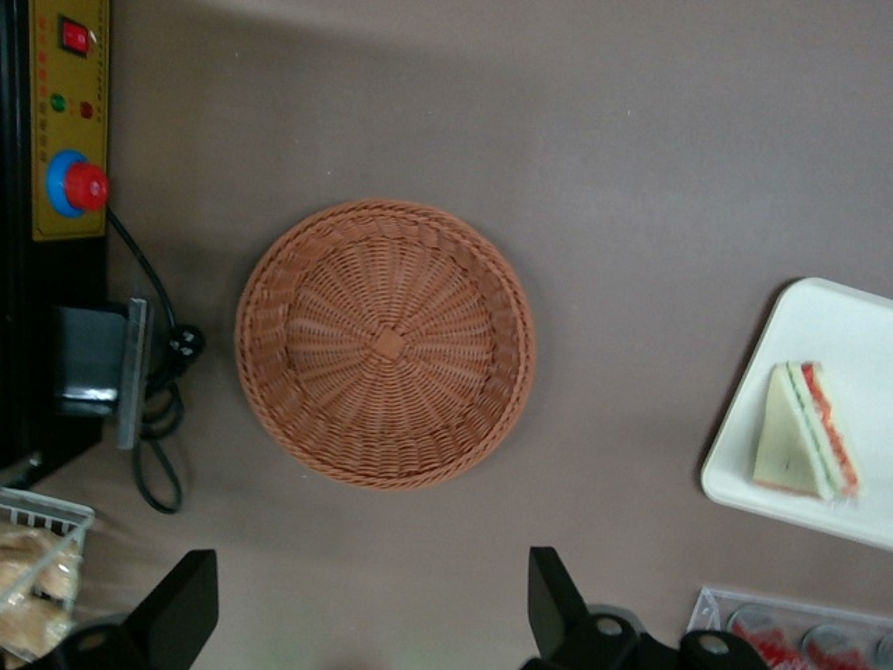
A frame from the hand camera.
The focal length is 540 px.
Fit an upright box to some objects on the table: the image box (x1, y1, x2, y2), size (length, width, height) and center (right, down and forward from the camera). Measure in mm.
- brown wicker basket: [236, 200, 534, 490], [279, 278, 54], [-59, 11, 548] mm

